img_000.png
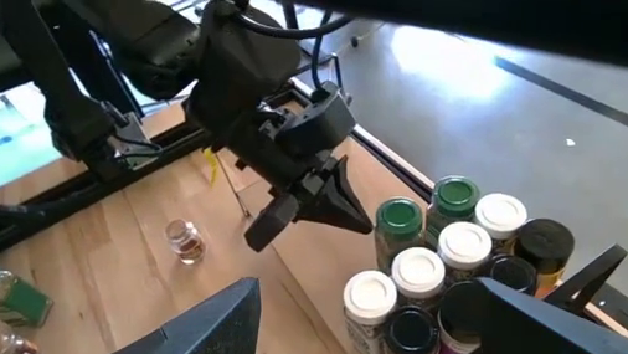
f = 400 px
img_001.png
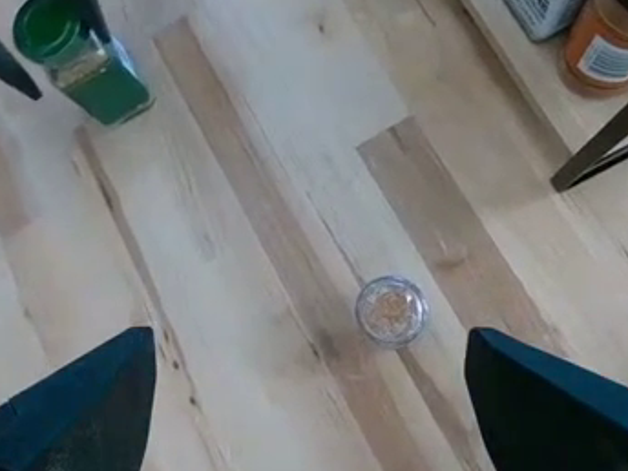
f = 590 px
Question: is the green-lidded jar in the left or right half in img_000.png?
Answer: left

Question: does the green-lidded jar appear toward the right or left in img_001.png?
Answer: left

